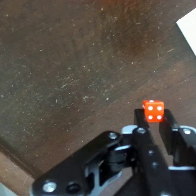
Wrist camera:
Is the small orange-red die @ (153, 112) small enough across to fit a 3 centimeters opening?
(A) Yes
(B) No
(A)
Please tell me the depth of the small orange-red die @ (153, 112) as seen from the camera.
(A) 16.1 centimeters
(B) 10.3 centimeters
(A)
